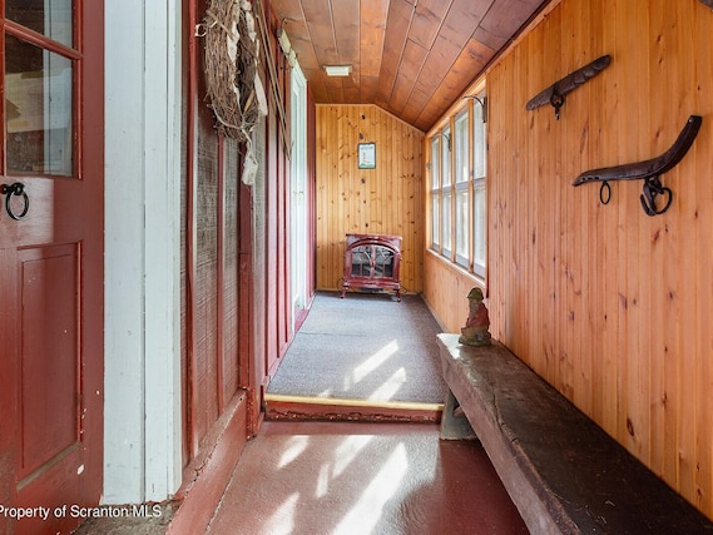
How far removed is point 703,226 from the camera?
113 cm

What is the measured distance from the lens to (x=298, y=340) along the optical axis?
3860mm

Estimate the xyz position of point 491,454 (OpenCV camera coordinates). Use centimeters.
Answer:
(45, 62, 167)

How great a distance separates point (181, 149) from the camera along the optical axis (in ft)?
4.81

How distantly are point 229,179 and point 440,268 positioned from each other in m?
3.03

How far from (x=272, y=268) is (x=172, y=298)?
1.79 metres

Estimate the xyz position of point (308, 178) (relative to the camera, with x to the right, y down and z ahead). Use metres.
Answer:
(-0.52, -0.96, 5.42)

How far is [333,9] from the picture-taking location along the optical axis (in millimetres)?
3256

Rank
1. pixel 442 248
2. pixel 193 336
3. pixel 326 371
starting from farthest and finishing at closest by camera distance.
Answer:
pixel 442 248
pixel 326 371
pixel 193 336

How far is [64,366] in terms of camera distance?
120 cm

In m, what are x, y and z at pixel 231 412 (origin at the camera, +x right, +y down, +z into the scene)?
(-0.53, 0.62, 2.13)

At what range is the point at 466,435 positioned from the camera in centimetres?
249

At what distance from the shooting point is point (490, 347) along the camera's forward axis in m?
2.45

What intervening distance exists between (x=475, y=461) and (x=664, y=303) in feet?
4.30

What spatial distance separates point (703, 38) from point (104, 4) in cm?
145

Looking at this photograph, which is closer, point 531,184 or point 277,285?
point 531,184

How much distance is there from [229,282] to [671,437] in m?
1.70

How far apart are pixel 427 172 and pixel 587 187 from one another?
4.32 metres

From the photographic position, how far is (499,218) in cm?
270

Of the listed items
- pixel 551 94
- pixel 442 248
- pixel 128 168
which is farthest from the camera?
pixel 442 248

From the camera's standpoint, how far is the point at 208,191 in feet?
6.00

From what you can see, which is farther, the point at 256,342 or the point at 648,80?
the point at 256,342
